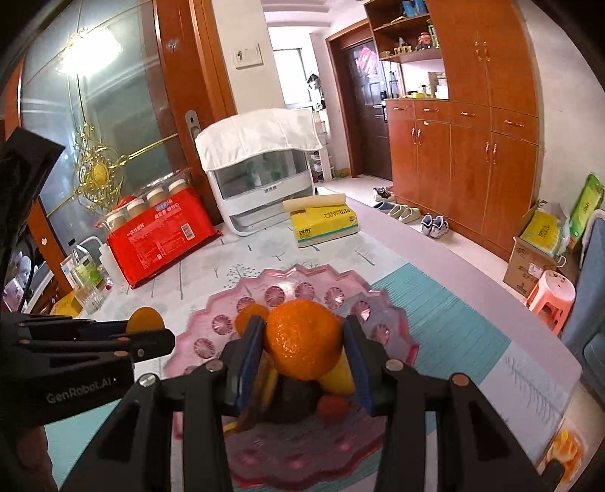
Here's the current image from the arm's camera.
pixel [407, 146] vs pixel [120, 236] farther: Pixel [407, 146]
pixel [313, 108] z distance from camera: 9 ft
farther from viewpoint pixel [269, 153] vs pixel [494, 240]: Pixel [494, 240]
deeper of pixel [334, 164] and pixel [478, 204]: Pixel [334, 164]
